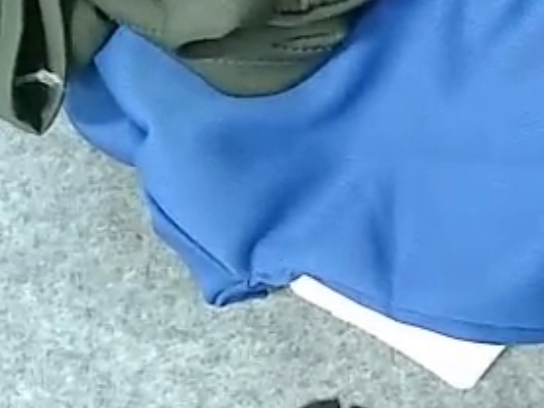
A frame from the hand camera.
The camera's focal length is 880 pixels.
Need depth of the blue shirt at 513,136 from the camera. (in inches) -> 9
Camera distance of the point at 519,171? (in inches) -> 9
is the point at 366,63 closer than 6.4 in to the camera -> No.
Checking: how far is the point at 482,261 from my camera right now? (in inches) -> 9
How far off is the point at 380,401 from whoever took this picture? (in inches) -> 10
